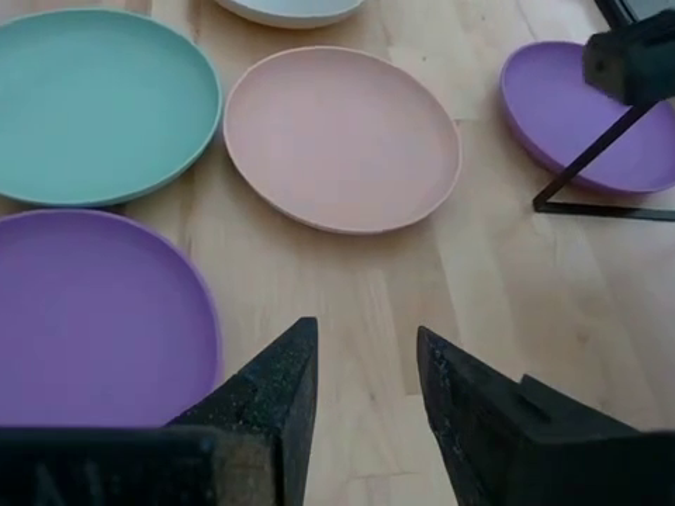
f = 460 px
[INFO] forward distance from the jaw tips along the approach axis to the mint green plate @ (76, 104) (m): 0.285
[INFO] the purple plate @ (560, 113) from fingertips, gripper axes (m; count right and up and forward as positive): (0.230, 0.031, 0.377)
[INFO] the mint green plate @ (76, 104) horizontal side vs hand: left
